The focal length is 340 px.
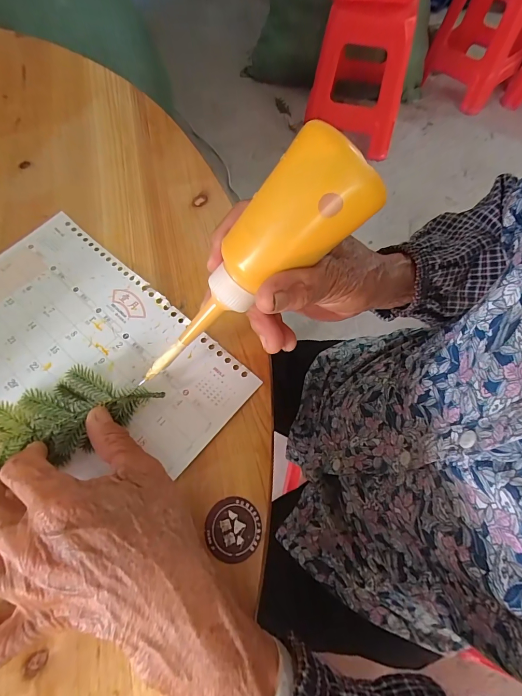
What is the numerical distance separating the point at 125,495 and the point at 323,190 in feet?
0.604

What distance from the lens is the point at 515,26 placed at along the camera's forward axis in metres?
1.072

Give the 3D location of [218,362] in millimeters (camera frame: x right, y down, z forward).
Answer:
(-32, 10, 262)

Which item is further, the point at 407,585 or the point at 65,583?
the point at 407,585

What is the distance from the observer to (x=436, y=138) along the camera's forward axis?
1.290m

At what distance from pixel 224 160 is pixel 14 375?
48.85 inches

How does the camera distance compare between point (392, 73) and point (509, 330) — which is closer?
point (509, 330)

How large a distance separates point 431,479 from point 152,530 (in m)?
0.209

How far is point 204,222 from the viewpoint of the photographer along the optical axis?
31.9 cm

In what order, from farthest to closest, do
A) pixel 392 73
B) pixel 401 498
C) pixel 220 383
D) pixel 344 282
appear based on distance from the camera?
pixel 392 73, pixel 401 498, pixel 220 383, pixel 344 282

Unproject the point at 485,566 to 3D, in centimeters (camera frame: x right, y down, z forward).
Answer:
(13.5, 12.9, 21.6)

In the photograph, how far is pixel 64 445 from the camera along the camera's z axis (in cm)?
22.6

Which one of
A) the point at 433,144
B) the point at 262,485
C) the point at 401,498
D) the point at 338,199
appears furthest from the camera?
the point at 433,144

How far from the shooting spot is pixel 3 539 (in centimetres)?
17.8

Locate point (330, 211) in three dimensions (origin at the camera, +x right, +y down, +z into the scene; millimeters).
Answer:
(33, -64, 157)

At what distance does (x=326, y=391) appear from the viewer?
44.4 cm

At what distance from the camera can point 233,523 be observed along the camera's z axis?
222 millimetres

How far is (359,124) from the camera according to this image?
117.2 cm

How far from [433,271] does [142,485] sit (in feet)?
0.807

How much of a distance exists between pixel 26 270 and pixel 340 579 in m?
0.426

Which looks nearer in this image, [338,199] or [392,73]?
[338,199]

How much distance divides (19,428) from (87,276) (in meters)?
0.128

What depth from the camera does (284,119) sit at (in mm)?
1329
